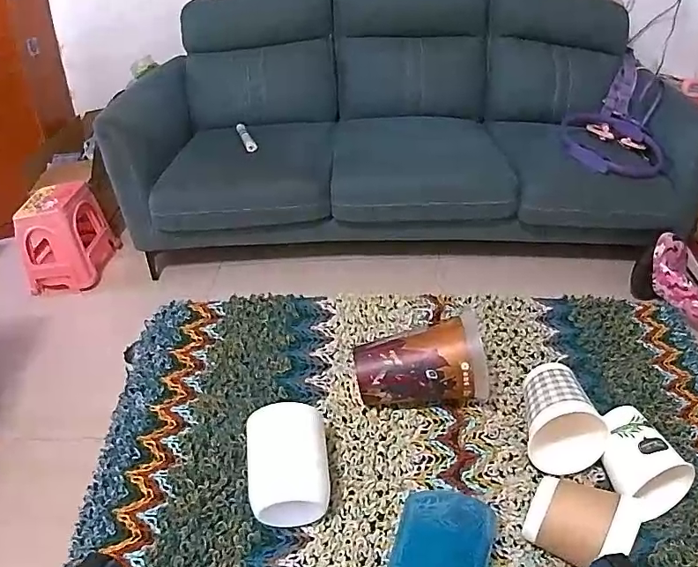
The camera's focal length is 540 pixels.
The picture puts pixel (682,304) at a depth of 148 cm.
Seen from the camera, pixel (144,485) lies at a depth of 43 cm.
Pixel (379,152) sits 176 cm from the camera.
As far as I can tell, pixel (0,54) is 181 cm from the camera.
